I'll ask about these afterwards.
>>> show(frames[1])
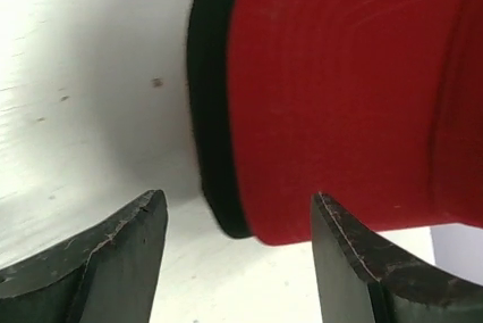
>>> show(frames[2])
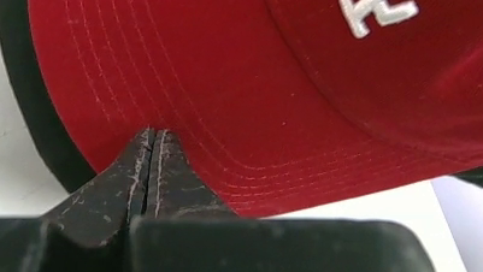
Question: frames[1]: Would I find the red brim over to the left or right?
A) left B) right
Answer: B

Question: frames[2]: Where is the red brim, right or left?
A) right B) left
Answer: B

